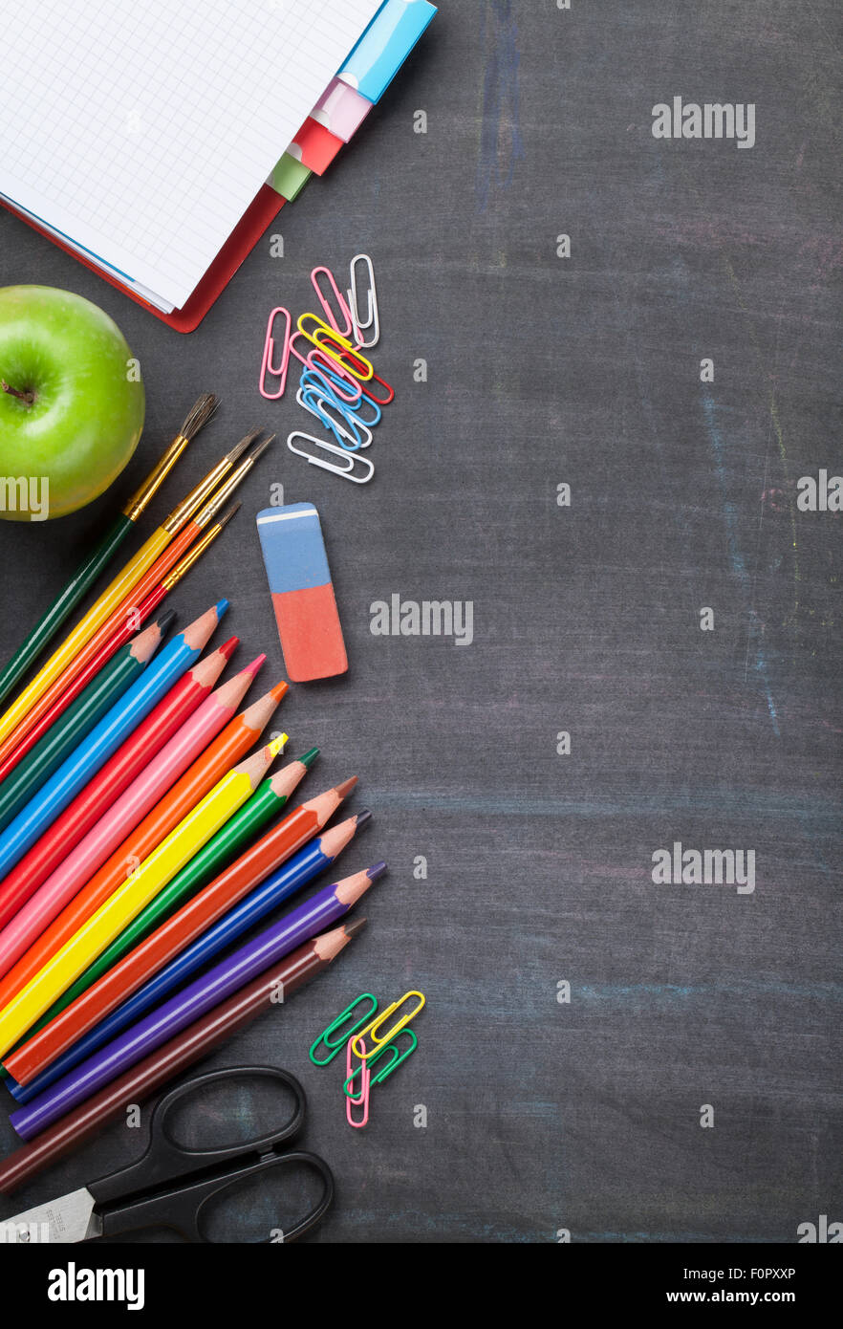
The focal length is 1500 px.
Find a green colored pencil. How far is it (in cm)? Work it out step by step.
Location: (191, 876)
Endpoints: (27, 1035), (316, 751)
Size in the image = sqrt((316 - 27)**2 + (1035 - 751)**2) = 405 px
Actual size ~ 12.1 cm
Depth = focal length * actual size / size in the image = 1500 * 12.1 / 405 = 44.8 cm
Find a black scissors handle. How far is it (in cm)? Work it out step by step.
Location: (202, 1167)
Endpoints: (98, 1207), (303, 1122)
Size in the image = sqrt((303 - 98)**2 + (1207 - 1122)**2) = 222 px
Actual size ~ 6.5 cm
Depth = focal length * actual size / size in the image = 1500 * 6.5 / 222 = 43.9 cm
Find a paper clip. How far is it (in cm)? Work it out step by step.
Location: (356, 306)
Endpoints: (358, 254), (367, 350)
Size in the image = sqrt((367 - 358)**2 + (350 - 254)**2) = 96 px
Actual size ~ 3.0 cm
Depth = focal length * actual size / size in the image = 1500 * 3.0 / 96 = 46.9 cm
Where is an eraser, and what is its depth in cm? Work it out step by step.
Location: (301, 592)
Endpoints: (284, 507), (319, 677)
Size in the image = sqrt((319 - 284)**2 + (677 - 507)**2) = 174 px
Actual size ~ 5.2 cm
Depth = focal length * actual size / size in the image = 1500 * 5.2 / 174 = 44.8 cm
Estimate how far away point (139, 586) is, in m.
0.450
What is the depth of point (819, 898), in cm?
46.5
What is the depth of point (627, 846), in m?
0.462
